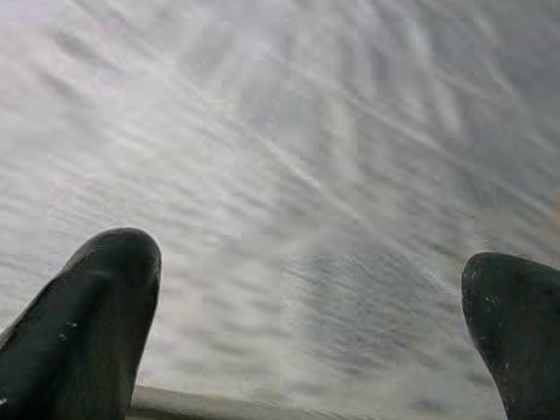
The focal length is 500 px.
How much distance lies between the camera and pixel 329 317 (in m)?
0.223

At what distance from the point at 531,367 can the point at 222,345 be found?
15.5cm

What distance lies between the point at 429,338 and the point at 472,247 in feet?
0.216

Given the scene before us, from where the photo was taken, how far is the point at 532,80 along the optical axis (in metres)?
0.401

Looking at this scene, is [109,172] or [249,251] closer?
[249,251]

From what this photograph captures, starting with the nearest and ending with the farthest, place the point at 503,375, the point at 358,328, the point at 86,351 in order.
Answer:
the point at 86,351, the point at 503,375, the point at 358,328

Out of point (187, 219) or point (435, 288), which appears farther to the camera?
point (187, 219)

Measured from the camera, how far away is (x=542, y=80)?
0.401 metres

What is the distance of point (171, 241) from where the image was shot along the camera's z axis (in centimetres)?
26.0

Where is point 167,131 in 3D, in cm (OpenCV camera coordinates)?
(-7.6, -5.3, 33.9)

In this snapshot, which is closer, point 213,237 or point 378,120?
point 213,237

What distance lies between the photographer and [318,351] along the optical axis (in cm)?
21.1

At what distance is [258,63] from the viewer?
41.6 cm

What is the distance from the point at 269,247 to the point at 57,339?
0.195 meters

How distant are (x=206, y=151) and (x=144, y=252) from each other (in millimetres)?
231

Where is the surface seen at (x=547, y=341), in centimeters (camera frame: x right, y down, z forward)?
(4.0, 2.0, 7.3)

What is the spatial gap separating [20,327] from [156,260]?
0.037 metres

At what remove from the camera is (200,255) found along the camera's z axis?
25.2cm

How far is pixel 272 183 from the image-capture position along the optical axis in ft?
0.973

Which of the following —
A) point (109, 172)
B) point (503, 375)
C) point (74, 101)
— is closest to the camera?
point (503, 375)

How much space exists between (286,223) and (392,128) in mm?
121

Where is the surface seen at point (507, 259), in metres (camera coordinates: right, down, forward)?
(0.044, 0.010, 0.095)

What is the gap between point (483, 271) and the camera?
98 millimetres
